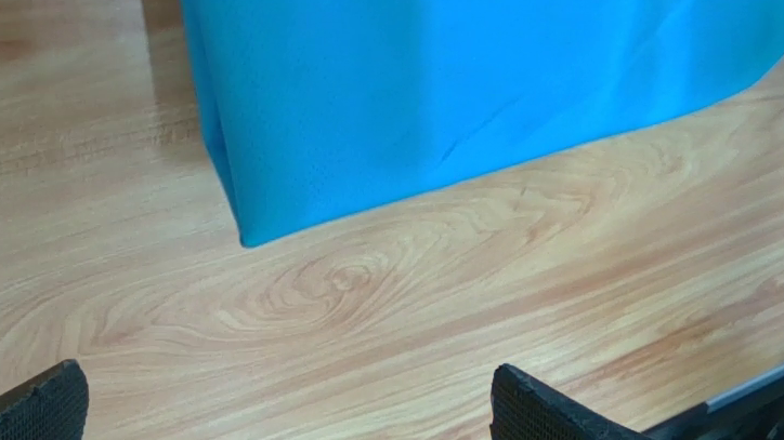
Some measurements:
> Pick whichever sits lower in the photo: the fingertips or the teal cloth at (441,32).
the fingertips
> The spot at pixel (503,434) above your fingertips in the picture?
no
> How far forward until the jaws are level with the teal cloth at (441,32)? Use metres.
0.086
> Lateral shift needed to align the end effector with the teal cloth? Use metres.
0.039 to the right
